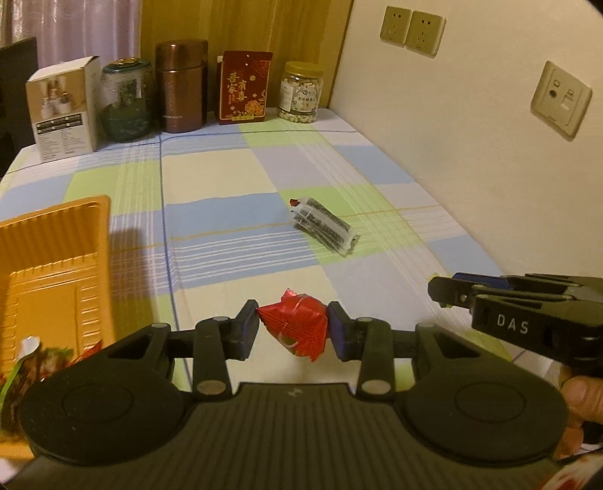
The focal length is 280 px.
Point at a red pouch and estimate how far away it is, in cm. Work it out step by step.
Position in the image: (296, 320)
Edges: (279, 341), (317, 299)
Apparent span = √((317 − 279)² + (341 − 299)²) = 57 px
Physical span ≈ 3.0 cm
Depth = focal length × physical span ÷ apparent span = 280 × 3.0 ÷ 57 = 14.7 cm
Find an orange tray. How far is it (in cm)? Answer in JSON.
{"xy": [55, 295], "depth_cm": 22.9}
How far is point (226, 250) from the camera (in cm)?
32.6
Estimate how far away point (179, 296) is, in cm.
27.2
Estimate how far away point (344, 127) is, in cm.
65.7
